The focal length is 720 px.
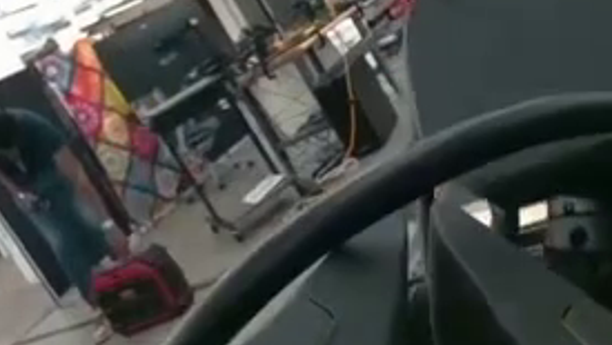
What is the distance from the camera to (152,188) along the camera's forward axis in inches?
182.77

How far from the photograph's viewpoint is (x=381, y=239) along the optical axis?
9.0 cm

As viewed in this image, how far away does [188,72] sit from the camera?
4.255m

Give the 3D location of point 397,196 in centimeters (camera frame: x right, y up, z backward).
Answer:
(1.2, -0.3, -9.2)

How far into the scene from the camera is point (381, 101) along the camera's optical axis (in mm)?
4382

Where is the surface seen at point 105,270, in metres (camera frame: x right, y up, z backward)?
(-1.044, -0.505, -3.910)

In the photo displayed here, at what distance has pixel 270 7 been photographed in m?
5.040

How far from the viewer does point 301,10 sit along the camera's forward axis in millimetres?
5095

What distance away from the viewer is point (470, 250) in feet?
0.282

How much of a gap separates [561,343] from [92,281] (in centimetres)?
412.9

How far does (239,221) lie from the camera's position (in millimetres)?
4279

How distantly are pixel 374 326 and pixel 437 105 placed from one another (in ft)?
0.338

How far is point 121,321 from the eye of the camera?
13.011 ft

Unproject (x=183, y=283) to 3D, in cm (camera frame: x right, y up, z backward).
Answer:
(-62.7, -56.8, -384.3)
